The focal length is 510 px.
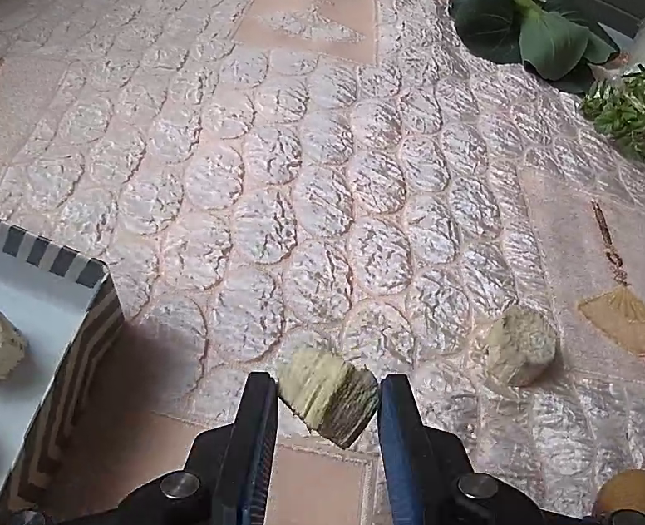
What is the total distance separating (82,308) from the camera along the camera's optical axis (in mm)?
187

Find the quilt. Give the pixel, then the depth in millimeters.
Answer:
[248,157], 254 millimeters

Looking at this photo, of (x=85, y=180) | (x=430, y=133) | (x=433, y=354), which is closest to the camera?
(x=433, y=354)

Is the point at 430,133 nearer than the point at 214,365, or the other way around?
the point at 214,365

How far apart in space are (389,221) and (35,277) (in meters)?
0.163

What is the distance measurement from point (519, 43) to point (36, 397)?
41.5cm

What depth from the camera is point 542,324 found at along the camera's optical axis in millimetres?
207

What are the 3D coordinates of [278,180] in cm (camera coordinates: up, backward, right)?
(4.0, -24.7, -2.2)

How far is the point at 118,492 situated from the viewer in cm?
15.3

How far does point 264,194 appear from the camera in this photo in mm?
240

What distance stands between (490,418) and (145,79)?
0.855 feet

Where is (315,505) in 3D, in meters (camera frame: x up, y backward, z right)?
(-0.084, -0.164, -0.002)

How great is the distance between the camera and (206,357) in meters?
0.189

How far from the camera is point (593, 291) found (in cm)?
24.4

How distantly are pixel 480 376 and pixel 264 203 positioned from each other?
4.91 inches

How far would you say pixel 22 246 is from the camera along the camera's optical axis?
16.7 centimetres

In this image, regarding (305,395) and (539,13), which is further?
(539,13)

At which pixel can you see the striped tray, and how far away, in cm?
(57, 257), 16.4 cm

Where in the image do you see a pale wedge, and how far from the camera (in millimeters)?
[329,408], 114 millimeters

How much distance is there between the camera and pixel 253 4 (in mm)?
349
